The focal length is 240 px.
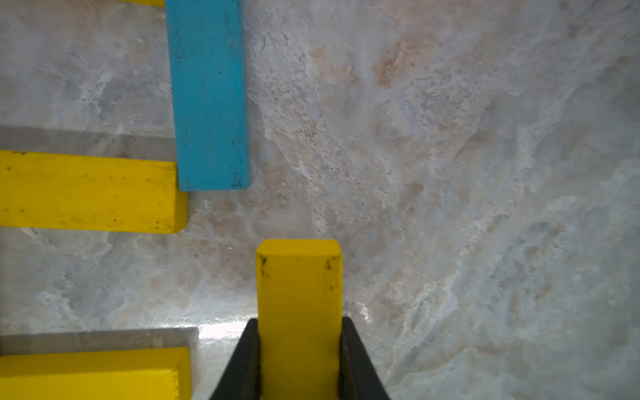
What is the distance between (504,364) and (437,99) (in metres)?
0.15

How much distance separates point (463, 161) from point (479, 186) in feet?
0.05

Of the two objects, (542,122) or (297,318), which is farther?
(542,122)

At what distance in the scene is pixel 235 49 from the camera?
0.314 feet

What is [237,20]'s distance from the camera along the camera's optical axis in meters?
0.10

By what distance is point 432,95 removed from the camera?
126mm

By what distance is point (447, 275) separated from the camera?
0.14 meters

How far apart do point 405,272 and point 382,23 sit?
0.12 metres

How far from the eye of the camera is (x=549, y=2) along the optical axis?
0.13m

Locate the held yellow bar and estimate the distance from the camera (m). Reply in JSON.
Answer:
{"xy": [298, 278], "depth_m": 0.078}

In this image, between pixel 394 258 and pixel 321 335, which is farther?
pixel 394 258

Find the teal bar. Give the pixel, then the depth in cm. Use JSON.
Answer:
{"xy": [208, 89], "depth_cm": 9.5}

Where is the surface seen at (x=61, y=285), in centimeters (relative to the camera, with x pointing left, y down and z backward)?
(12.8, 3.9, -10.7)

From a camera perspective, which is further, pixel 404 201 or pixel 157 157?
pixel 404 201

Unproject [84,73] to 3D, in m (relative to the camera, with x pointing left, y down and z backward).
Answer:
(0.108, -0.054, -0.099)

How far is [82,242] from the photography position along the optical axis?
107mm

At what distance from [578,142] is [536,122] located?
0.091 ft

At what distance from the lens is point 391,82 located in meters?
0.12

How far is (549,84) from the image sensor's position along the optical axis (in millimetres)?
136
